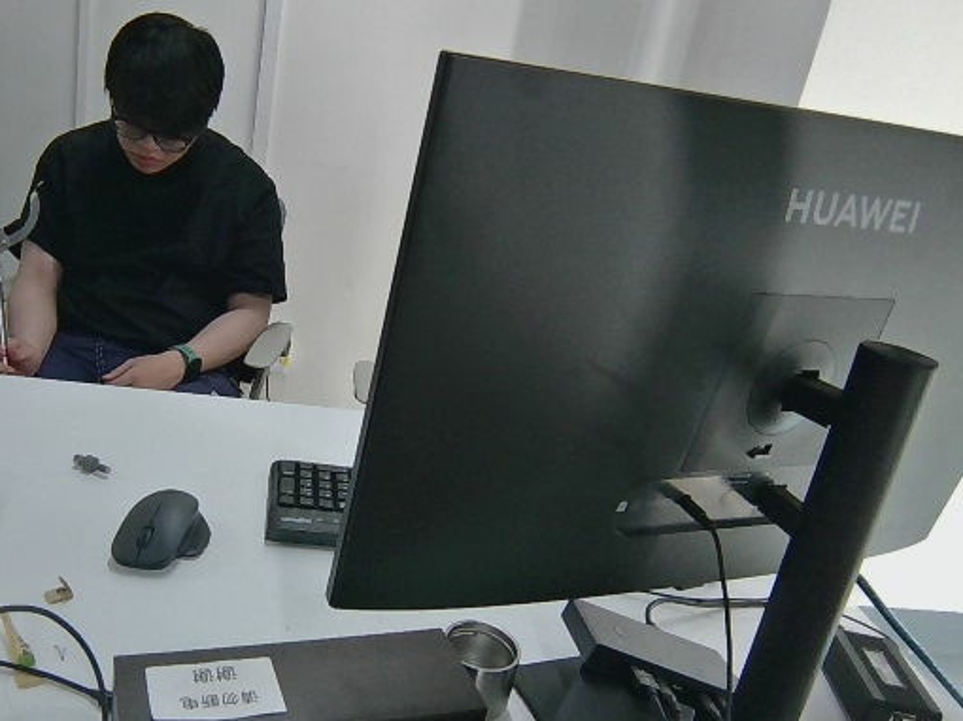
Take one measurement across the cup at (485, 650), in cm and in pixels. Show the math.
Actual size ≈ 6.0 cm
Edges: (472, 622), (507, 697)
Apparent size = √((507 − 472)² + (697 − 622)²) = 83 px
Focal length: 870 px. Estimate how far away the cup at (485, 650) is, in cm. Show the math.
Depth = focal length × actual size / apparent size = 870 × 6.0 / 83 = 62.9 cm
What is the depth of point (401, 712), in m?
0.54
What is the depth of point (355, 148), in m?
2.19
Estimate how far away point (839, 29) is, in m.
1.50
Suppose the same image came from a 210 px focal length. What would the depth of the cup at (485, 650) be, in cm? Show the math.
Depth = focal length × actual size / apparent size = 210 × 6.0 / 83 = 15.2 cm
